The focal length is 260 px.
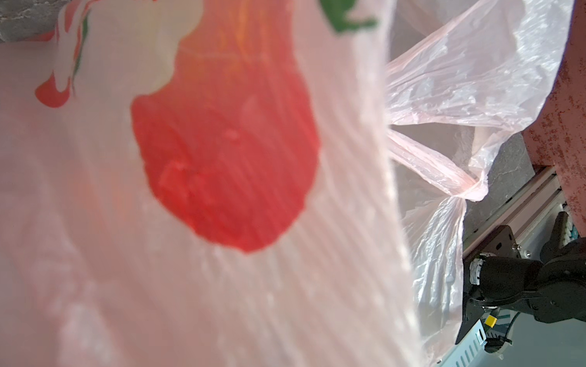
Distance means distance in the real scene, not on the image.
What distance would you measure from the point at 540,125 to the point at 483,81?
55.4 centimetres

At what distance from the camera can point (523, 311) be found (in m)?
0.33

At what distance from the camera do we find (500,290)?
1.125ft

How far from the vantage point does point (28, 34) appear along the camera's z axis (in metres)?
0.19

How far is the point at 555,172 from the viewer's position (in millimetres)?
556

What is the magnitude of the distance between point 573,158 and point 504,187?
174mm

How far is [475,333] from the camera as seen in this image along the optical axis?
1.273 feet

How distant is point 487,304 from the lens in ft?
1.20

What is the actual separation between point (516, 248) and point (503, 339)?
0.13 metres

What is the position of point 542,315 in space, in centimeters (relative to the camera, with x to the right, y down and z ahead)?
(27.2, 13.6, 30.8)

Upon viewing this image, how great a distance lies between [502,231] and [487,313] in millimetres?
121

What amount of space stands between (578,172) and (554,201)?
0.06 meters

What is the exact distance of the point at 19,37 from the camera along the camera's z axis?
0.607 ft

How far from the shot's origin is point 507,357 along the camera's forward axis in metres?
0.41

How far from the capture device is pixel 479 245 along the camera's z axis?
16.66 inches

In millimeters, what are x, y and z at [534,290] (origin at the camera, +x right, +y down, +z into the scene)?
(263, 111, 309)

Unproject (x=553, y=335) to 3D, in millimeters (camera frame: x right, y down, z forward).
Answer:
(439, 243, 479)
